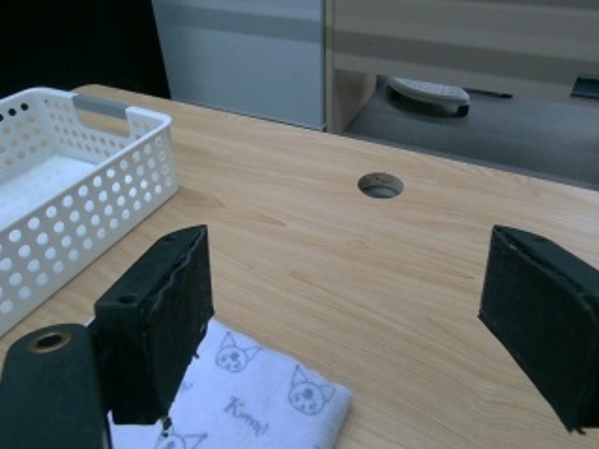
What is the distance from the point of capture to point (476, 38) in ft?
3.98

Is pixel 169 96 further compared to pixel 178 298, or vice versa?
pixel 169 96

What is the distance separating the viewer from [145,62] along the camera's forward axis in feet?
4.88

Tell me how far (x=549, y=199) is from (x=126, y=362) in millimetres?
449

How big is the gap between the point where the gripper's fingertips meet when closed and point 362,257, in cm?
24.9

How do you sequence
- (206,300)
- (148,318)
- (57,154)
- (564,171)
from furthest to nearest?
(564,171)
(57,154)
(206,300)
(148,318)

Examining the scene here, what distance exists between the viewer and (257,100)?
164.7cm

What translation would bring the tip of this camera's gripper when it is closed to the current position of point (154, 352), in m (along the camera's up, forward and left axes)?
(-0.015, -0.044, 0.036)

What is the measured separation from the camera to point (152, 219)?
0.41 metres

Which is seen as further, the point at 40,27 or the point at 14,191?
the point at 40,27

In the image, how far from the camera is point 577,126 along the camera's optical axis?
1699mm

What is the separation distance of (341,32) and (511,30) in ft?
1.74

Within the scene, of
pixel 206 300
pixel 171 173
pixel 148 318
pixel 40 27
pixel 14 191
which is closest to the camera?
pixel 148 318

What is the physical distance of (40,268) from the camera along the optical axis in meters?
0.32

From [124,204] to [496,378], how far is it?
333 mm

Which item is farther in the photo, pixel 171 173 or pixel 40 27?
pixel 40 27

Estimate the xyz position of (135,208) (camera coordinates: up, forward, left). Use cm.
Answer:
(1.5, 39.1, 15.5)

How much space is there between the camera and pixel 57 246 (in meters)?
0.32

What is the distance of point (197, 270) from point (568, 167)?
172.8 centimetres

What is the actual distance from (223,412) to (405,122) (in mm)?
1718

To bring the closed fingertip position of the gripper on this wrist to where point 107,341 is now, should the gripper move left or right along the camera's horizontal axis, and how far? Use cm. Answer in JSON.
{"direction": "left", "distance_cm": 4.3}

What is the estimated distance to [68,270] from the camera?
34.2 centimetres

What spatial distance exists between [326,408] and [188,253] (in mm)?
179

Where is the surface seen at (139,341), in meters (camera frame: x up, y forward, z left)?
(-0.019, 0.065, 0.025)

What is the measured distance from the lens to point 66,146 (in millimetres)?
496

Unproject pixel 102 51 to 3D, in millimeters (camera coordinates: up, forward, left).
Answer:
(583, 1381, 663)

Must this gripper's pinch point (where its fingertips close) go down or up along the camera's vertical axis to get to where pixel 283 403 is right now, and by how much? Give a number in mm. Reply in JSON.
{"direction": "down", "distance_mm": 95}
